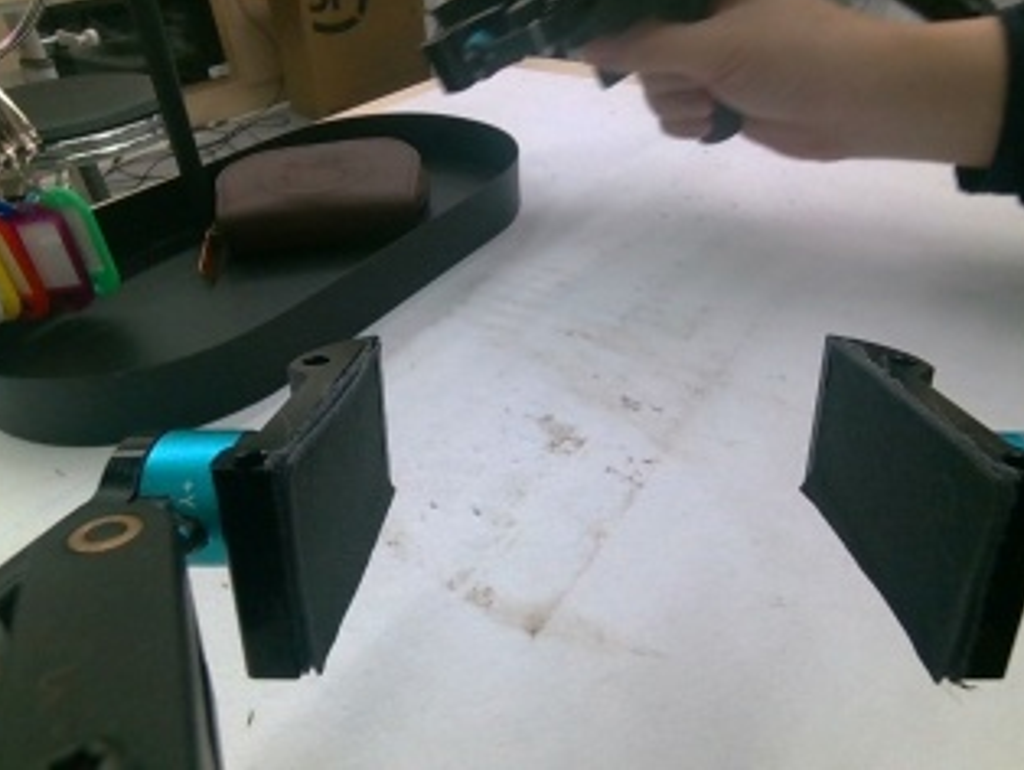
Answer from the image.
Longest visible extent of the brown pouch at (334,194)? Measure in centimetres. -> 10.5 cm
